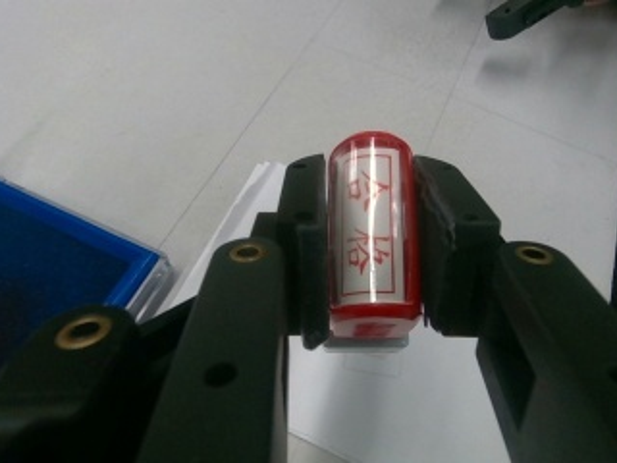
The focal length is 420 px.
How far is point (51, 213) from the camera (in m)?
0.173
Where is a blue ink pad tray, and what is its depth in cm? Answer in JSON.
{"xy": [27, 263], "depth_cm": 16.5}
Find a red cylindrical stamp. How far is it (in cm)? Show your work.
Position in the image: (371, 197)
Opposite edges: (370, 132), (376, 338)
Apparent size = sqrt((376 - 370)^2 + (338 - 132)^2) = 206 px
Physical size: about 5.2 cm
Depth = focal length * physical size / apparent size = 420 * 5.2 / 206 = 10.6 cm
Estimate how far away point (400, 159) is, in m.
0.107
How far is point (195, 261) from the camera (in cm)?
18.7
